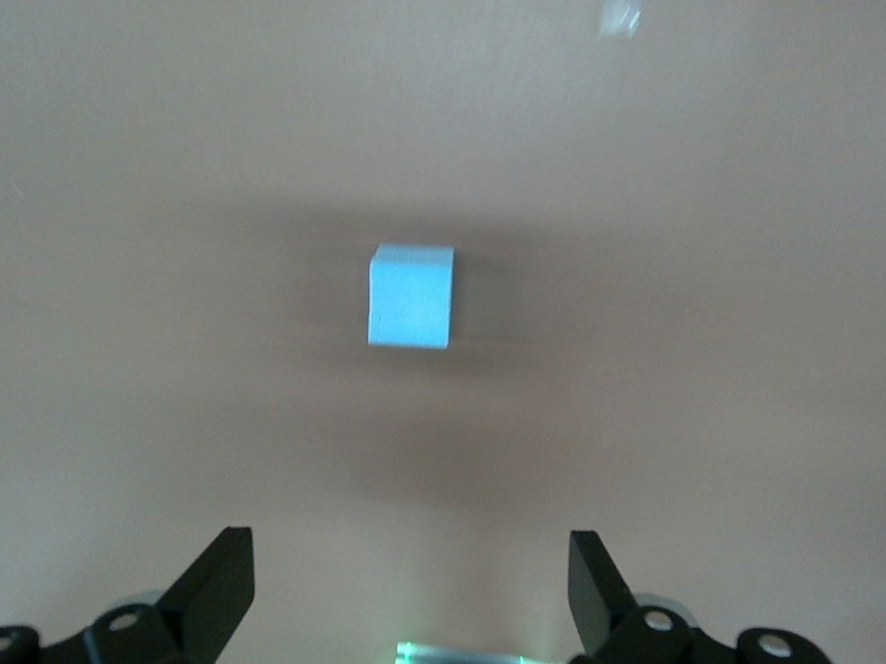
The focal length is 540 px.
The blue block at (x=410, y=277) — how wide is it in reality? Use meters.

approximately 0.057 meters

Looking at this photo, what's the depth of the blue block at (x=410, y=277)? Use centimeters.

approximately 37.3 centimeters

